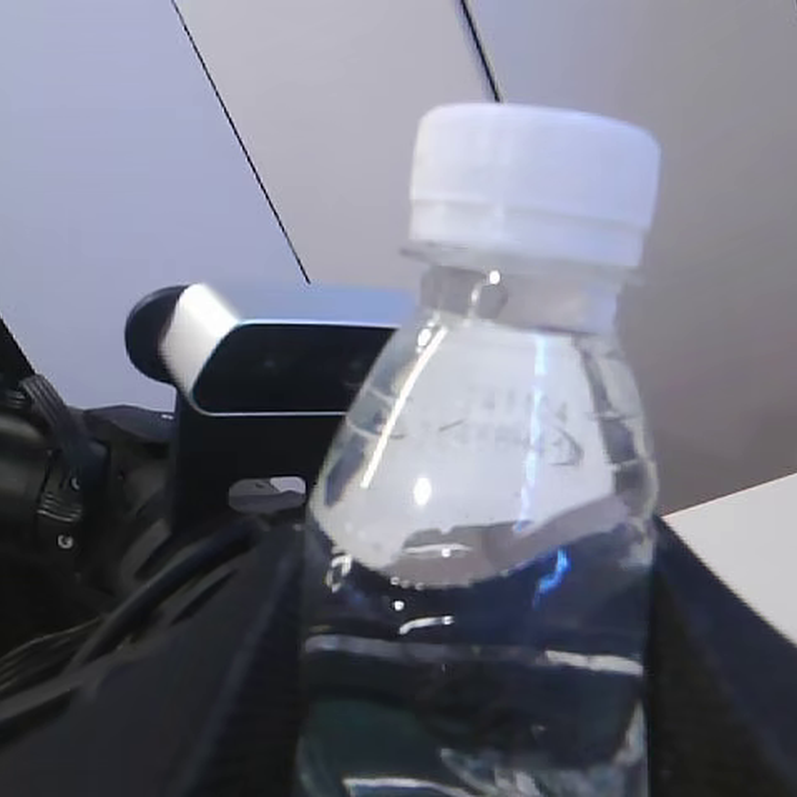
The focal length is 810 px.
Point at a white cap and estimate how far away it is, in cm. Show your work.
Pixel: (528, 181)
Edge pixels: (414, 167), (655, 196)
Span in the image = √((655 − 414)² + (196 − 167)²) = 243 px
True span ≈ 3.0 cm
Distance = focal length × true span / span in the image = 810 × 3.0 / 243 = 10.0 cm
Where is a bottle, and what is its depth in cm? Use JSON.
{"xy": [477, 563], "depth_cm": 9.0}
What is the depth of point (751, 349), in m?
1.287
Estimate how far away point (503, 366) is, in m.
0.096
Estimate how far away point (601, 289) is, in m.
0.099
